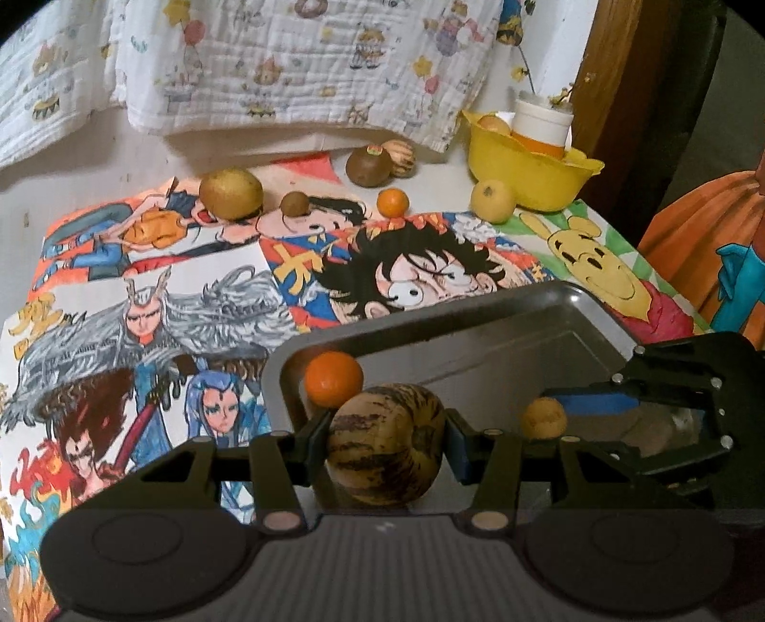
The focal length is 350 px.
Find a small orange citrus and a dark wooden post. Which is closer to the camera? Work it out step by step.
Small orange citrus: pixel (334, 378), depth ≈ 19.2 cm
Dark wooden post: pixel (621, 94), depth ≈ 38.5 cm
Comparison: 19.2 < 38.5
Closer to the camera: small orange citrus
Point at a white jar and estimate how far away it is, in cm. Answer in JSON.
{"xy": [543, 119], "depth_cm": 36.9}
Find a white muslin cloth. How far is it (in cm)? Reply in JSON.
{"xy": [288, 72], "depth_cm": 29.4}
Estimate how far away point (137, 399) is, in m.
0.169
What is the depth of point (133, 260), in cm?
25.9
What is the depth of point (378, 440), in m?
0.121
